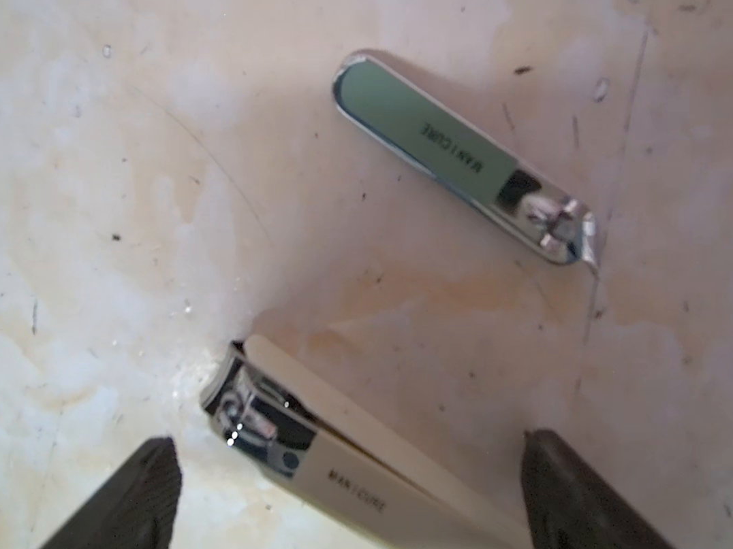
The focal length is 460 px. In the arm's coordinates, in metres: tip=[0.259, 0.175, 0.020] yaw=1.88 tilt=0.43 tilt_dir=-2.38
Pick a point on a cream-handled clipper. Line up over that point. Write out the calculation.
Cream-handled clipper: pixel (366, 493)
Where the gripper would land: (353, 446)
Error right in the picture: about 0.004 m
Error up in the picture: about -0.012 m
Picture right, in the arm's axes = (cos(yaw), sin(yaw)) = (cos(1.88), sin(1.88)) = (-0.304, 0.953)
Picture up, in the arm's axes = (-sin(yaw), cos(yaw)) = (-0.953, -0.304)
Move = error right * picture right + error up * picture up = 0.004 * (-0.304, 0.953) + (-0.012) * (-0.953, -0.304) = (0.010, 0.007) m
Target = tip + move = (0.259, 0.175) + (0.010, 0.007) = (0.269, 0.182) m
Length of the move = sqrt(0.010^2 + 0.007^2) = 0.012 m
Lined up before moving (within 0.02 m)? 0.012 < 0.02, so yes
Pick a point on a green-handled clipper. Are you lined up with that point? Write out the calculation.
Green-handled clipper: pixel (457, 159)
Where the gripper would land: (353, 446)
Error right in the picture: about 0.022 m
Error up in the picture: about 0.061 m
Picture right, in the arm's axes = (cos(yaw), sin(yaw)) = (cos(1.88), sin(1.88)) = (-0.304, 0.953)
Picture up, in the arm's axes = (-sin(yaw), cos(yaw)) = (-0.953, -0.304)
Move = error right * picture right + error up * picture up = 0.022 * (-0.304, 0.953) + 0.061 * (-0.953, -0.304) = (-0.065, 0.002) m
Target = tip + move = (0.259, 0.175) + (-0.065, 0.002) = (0.194, 0.177) m
Length of the move = sqrt((-0.065)^2 + 0.002^2) = 0.065 m
Lined up (within 0.02 m)? 0.065 >= 0.02, so no
